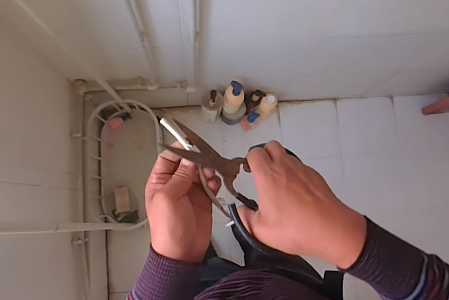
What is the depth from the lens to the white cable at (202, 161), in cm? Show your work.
Edge pixels: (159, 118), (232, 221)
True size parallel to the image plane ≈ 15.9 cm
Size in the image = √((232 - 159)² + (221 - 118)²) = 126 px
Focal length ≈ 300 px
Distance from the camera = focal length · true size / size in the image = 300 · 15.9 / 126 = 37.9 cm
